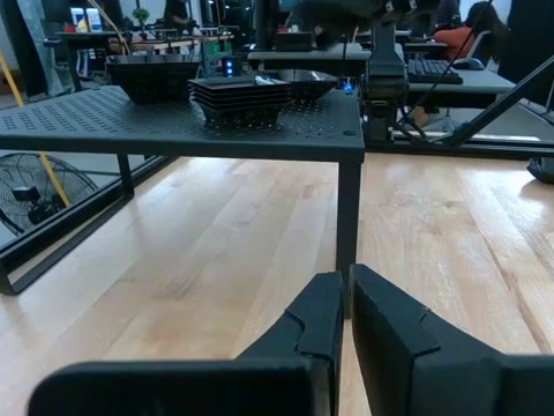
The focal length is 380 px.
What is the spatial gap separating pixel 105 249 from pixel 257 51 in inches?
40.83

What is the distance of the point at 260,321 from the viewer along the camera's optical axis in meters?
0.329

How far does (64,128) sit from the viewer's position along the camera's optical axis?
0.954 ft

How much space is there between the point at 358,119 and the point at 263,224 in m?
0.220

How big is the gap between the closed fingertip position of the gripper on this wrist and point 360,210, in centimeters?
41.4

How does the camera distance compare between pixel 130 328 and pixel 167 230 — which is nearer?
pixel 130 328

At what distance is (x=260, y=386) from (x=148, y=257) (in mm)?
424

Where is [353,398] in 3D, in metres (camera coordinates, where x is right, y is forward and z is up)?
(0.050, 0.239, -0.124)

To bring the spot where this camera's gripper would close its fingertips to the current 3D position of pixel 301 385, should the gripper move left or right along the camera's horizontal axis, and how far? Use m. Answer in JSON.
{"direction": "left", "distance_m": 0.017}

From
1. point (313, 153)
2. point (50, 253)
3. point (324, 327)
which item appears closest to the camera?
point (324, 327)

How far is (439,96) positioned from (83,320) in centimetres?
107.6

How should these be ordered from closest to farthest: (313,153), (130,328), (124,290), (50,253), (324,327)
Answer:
(324,327)
(313,153)
(130,328)
(124,290)
(50,253)

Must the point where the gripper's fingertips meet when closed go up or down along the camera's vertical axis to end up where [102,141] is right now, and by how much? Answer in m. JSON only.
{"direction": "up", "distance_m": 0.066}

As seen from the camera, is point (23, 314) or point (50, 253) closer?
point (23, 314)

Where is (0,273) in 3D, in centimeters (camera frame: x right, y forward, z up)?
(-26.2, 37.4, -6.2)

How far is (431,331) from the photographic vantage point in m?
0.064

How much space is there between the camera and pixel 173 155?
0.262m

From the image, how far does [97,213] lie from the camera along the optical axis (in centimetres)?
53.4

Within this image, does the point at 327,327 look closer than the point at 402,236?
Yes

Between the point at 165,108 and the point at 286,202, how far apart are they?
0.236 meters

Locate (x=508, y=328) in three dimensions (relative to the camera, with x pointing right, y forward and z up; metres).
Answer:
(0.197, 0.300, -0.103)

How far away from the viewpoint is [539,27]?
8.007 ft

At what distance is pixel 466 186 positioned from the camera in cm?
56.8

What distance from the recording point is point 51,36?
129.13 inches

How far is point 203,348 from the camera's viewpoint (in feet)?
1.002

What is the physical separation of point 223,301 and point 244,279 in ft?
0.125

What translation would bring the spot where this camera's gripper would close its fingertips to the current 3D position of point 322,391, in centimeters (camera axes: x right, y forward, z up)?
(-1.4, -6.9, 0.1)
